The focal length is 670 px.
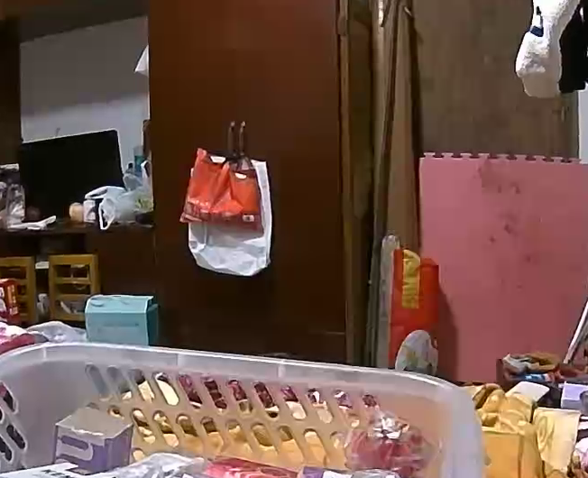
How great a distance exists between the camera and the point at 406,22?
107.45 inches

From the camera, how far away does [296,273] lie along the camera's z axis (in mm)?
2499

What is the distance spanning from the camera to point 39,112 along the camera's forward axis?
3.339 m

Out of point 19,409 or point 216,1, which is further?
point 216,1

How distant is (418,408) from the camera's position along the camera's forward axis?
0.357 m

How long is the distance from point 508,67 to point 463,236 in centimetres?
75.3

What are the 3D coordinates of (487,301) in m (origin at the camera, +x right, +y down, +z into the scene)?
(0.793, 0.242, 2.680)

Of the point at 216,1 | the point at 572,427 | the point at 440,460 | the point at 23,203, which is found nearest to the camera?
the point at 440,460

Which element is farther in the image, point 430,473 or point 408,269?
point 408,269

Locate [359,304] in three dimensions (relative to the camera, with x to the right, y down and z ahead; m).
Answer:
(0.250, 0.248, 2.564)

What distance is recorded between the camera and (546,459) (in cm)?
96.3

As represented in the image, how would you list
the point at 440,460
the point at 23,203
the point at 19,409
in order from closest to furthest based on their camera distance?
the point at 440,460 < the point at 19,409 < the point at 23,203

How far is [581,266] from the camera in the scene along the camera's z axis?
257.5 centimetres

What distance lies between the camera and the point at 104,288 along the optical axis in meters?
2.771

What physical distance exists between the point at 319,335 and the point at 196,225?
62.8 cm

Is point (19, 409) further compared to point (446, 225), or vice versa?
point (446, 225)

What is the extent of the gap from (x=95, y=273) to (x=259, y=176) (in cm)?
85.5

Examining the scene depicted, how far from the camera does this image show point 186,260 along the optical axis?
8.626 ft

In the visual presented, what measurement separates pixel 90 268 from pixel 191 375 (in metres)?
2.504

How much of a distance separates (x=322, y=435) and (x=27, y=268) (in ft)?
8.880

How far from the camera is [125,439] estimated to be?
0.396 metres

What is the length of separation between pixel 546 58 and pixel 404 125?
162.6 cm

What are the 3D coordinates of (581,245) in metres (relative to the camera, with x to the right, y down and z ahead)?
(1.164, -0.005, 2.574)
